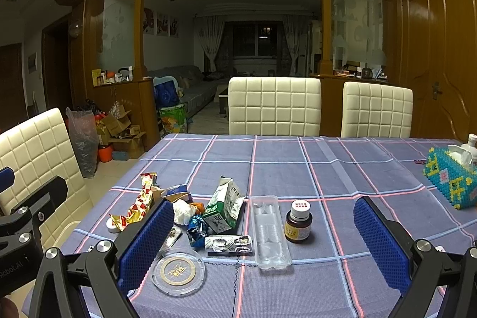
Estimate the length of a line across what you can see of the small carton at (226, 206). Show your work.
Physical size ≈ 5.9 cm
Endpoints: (210, 199), (239, 213)
Apparent size = √((239 − 210)² + (213 − 199)²) = 32 px
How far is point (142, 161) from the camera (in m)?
0.60
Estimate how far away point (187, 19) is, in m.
4.88
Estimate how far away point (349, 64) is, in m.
2.42
